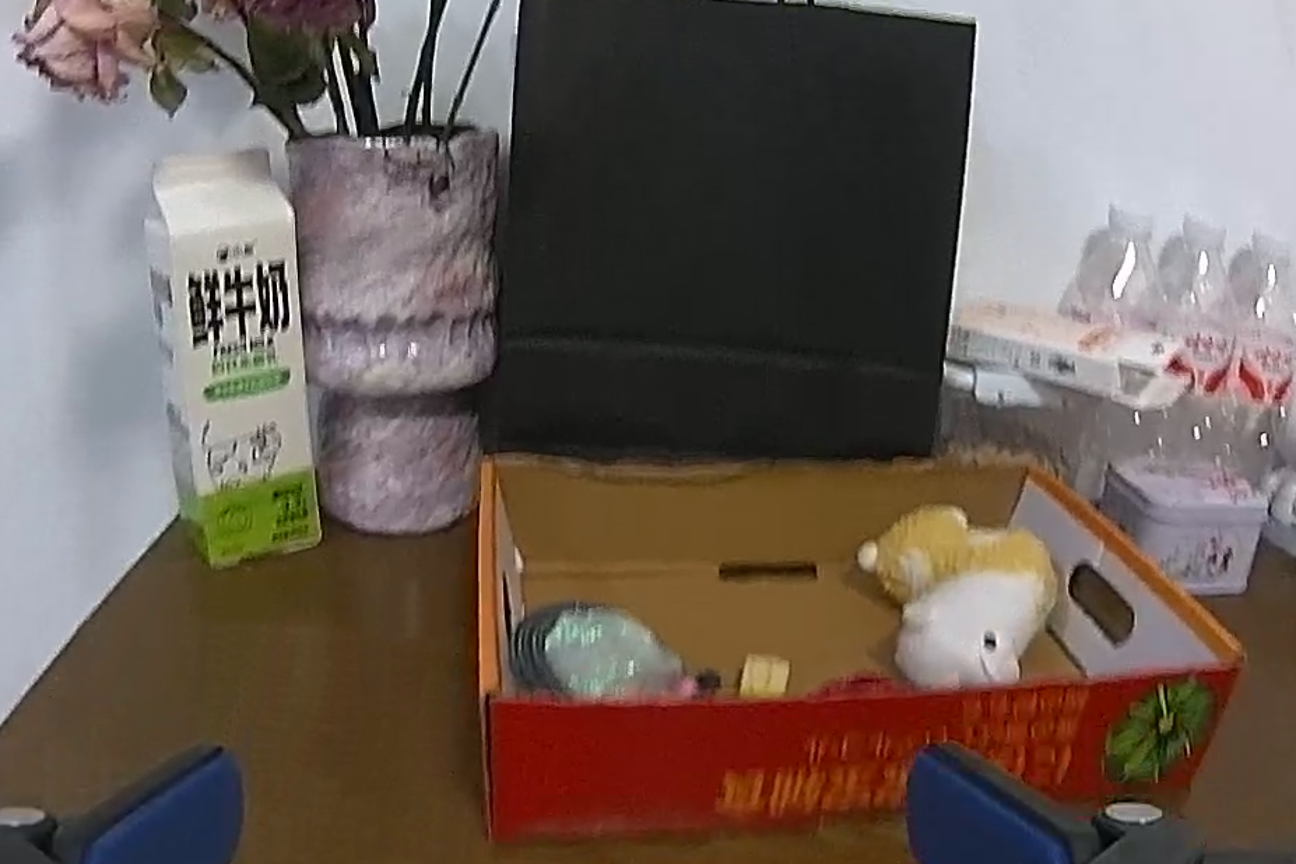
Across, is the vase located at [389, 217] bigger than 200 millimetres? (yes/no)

no

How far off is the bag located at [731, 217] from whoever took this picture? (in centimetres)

55.1 centimetres

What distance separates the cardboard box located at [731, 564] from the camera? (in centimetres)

59.7 centimetres

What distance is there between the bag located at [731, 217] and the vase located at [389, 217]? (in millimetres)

186 millimetres

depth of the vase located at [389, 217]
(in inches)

21.5 inches

